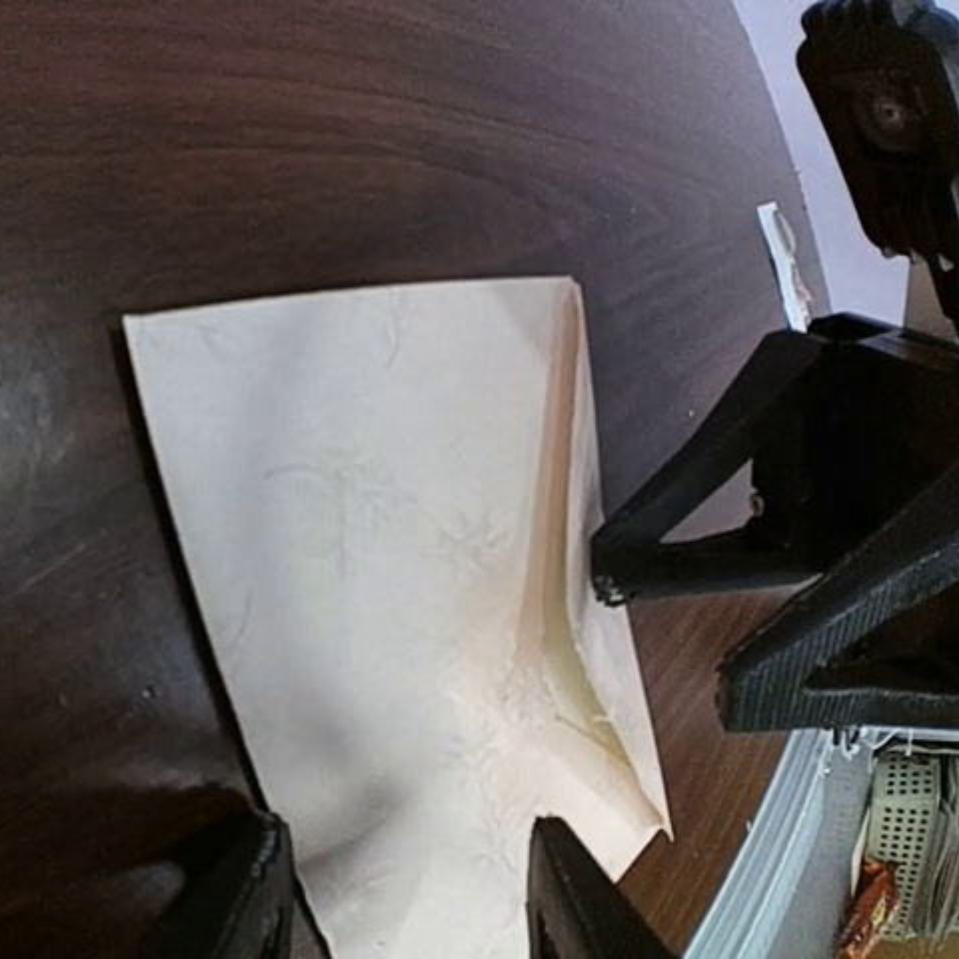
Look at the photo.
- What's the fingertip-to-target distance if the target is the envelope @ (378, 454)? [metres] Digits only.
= 0.064
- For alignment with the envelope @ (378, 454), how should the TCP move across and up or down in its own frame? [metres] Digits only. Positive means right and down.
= [-0.006, -0.046]
